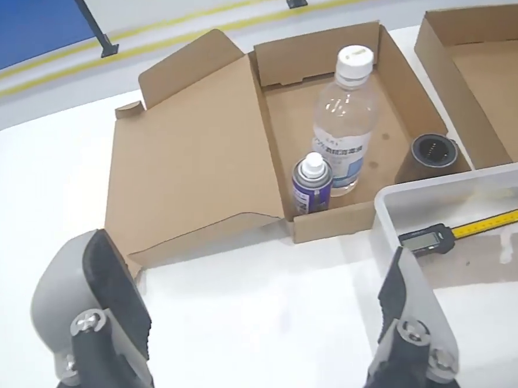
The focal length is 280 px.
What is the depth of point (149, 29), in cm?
212.0
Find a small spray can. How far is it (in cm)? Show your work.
Pixel: (313, 173)
Edge pixels: (292, 183), (331, 183)
Size in the image = 331 − 292 = 39 px
Actual size ≈ 4.1 cm
Depth = focal length × actual size ÷ size in the image = 280 × 4.1 ÷ 39 = 29.4 cm
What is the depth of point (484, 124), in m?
0.336
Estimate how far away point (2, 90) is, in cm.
214.1
